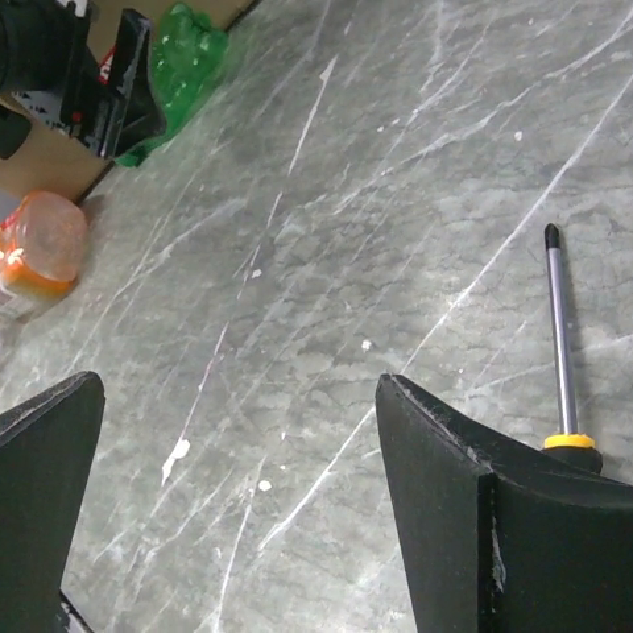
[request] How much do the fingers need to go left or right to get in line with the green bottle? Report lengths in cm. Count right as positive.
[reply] -5.7
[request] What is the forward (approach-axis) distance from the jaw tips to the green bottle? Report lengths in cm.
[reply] 41.6
